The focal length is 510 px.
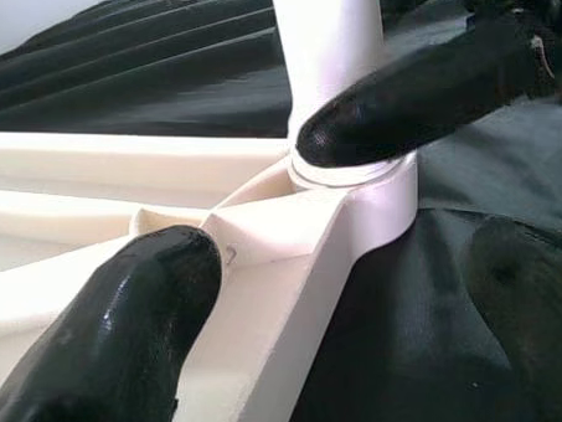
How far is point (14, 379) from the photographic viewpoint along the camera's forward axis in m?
0.062

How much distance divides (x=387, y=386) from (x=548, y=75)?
116mm

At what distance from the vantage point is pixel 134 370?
64mm

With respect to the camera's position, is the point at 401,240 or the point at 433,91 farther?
the point at 401,240

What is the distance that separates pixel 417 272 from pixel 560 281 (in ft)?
0.500

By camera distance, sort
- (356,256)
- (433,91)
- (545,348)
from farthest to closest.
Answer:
1. (356,256)
2. (433,91)
3. (545,348)

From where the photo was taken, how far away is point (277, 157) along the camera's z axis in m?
0.246

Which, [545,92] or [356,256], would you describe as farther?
[356,256]

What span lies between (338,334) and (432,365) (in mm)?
38

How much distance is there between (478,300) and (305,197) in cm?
10.9

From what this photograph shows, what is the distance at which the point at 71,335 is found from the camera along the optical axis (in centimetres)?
6.4

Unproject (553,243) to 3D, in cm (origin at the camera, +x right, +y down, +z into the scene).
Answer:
(4.2, 0.5, 7.5)

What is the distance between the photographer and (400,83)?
149mm

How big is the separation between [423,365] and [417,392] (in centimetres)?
1.1

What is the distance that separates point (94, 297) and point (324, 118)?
0.115 metres

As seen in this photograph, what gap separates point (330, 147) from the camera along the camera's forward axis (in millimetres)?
172

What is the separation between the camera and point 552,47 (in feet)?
0.470

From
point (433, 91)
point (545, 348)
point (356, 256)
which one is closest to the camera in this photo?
point (545, 348)

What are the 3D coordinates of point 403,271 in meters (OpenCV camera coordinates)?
(0.055, 0.027, 0.222)

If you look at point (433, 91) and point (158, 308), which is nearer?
point (158, 308)

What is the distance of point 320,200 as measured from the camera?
0.198m

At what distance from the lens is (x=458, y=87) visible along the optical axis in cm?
14.4

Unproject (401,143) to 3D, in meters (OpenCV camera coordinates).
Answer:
(0.039, -0.022, 0.160)
